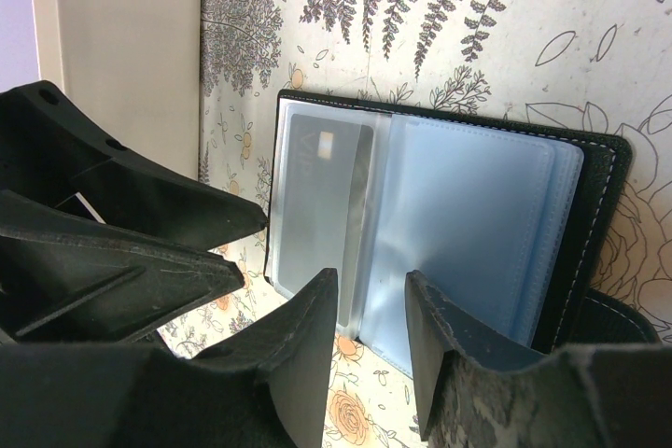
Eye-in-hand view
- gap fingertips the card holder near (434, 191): 3.9 centimeters
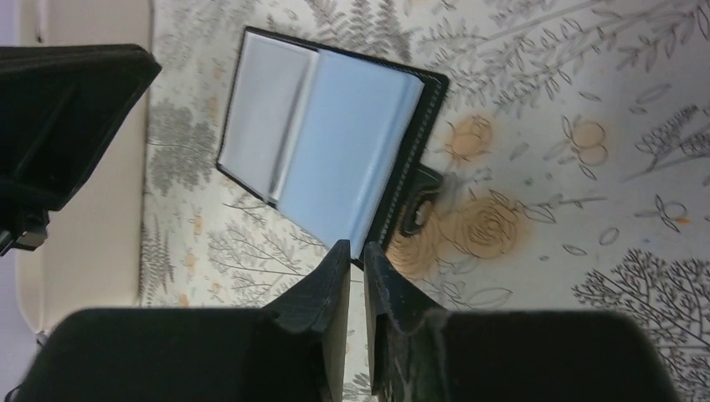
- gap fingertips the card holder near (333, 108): 8.6 centimeters
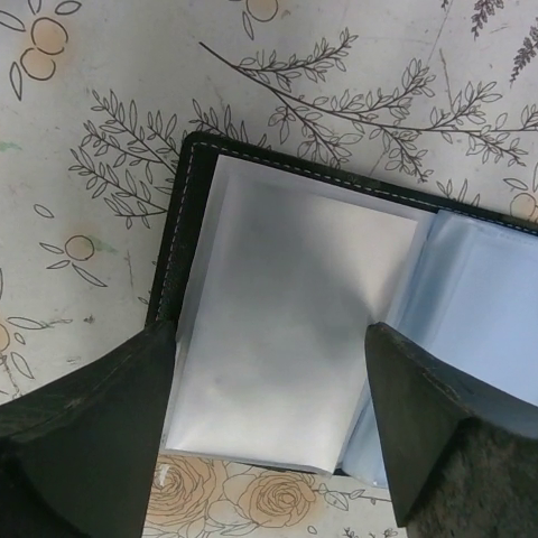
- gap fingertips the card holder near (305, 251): 2.8 centimeters
